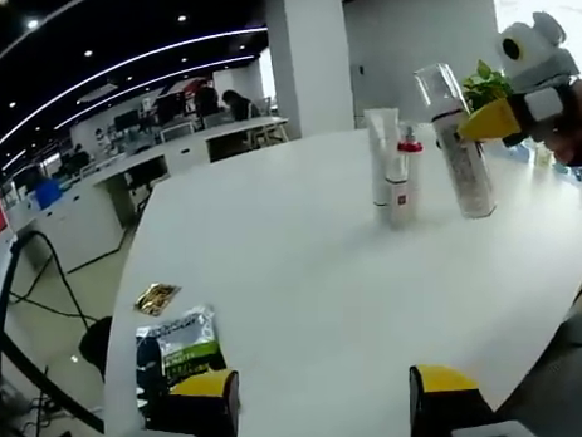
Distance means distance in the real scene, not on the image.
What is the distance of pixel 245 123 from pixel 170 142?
979mm

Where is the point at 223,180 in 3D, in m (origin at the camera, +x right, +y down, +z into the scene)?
(-0.215, -0.123, 0.817)

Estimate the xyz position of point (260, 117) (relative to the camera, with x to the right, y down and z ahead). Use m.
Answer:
(-0.411, -1.319, 3.271)

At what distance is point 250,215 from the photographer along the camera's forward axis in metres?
0.537

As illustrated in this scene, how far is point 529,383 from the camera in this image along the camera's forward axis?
5.10 inches

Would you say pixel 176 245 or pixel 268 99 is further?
pixel 268 99

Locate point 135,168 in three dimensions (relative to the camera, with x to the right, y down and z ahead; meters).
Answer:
(-1.923, -0.655, 2.830)

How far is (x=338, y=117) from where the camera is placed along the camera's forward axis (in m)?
2.899

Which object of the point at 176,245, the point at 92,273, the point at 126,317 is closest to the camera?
the point at 126,317

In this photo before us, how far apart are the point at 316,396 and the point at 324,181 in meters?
0.514

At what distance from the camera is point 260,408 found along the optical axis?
0.606ft

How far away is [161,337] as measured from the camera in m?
0.273

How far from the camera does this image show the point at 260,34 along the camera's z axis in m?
4.697

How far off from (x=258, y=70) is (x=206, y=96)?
237.1 centimetres

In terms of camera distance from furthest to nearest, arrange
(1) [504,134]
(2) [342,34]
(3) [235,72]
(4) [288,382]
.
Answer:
(3) [235,72]
(2) [342,34]
(4) [288,382]
(1) [504,134]

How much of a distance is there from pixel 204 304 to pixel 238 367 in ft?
0.383

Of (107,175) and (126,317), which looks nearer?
(126,317)

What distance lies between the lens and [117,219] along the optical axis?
2.368 meters

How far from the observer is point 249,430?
0.166m

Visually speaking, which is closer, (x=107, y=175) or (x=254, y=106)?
(x=107, y=175)

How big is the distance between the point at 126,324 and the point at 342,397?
1.010 feet

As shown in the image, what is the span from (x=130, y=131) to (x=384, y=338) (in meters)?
5.993

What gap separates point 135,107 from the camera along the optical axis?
4886 millimetres
